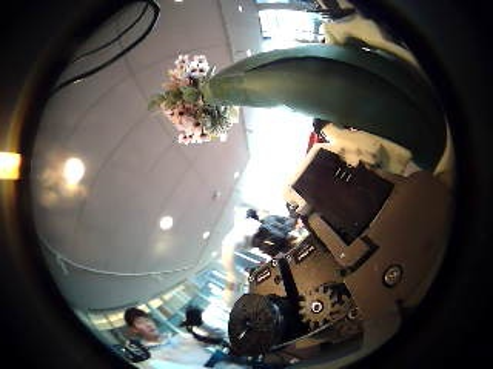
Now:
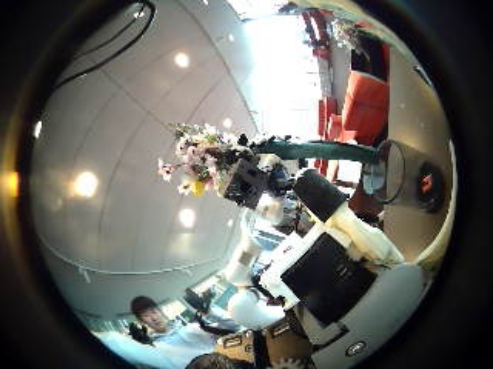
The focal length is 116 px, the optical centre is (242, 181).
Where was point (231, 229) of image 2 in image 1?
[206, 242]
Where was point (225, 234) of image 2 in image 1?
[199, 246]
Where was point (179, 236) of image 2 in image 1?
[156, 241]
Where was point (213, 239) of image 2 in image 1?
[188, 248]
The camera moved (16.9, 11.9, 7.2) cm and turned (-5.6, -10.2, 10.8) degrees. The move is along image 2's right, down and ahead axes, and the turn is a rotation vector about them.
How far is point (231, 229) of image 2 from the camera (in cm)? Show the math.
Match in image 1: (206, 242)
Lens distortion: too large to triangulate
Estimated depth ≈ 335.9 cm
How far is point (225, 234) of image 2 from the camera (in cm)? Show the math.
Match in image 1: (199, 246)
Lens distortion: too large to triangulate
Estimated depth ≈ 311.1 cm
